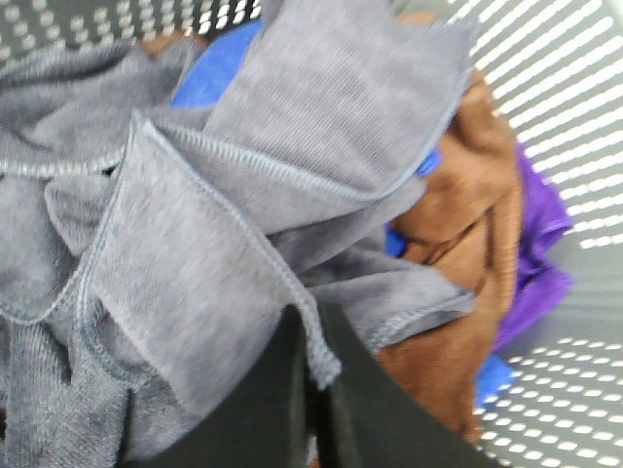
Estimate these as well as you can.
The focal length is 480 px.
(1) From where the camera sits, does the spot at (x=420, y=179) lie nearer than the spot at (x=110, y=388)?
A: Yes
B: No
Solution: B
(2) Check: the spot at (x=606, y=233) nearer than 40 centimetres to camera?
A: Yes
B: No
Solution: A
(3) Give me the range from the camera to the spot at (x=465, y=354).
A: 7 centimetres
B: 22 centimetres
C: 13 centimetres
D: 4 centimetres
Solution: B
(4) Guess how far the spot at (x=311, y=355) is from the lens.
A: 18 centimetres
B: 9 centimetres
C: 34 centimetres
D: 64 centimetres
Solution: B
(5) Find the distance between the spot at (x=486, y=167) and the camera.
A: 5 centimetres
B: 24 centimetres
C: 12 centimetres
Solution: B
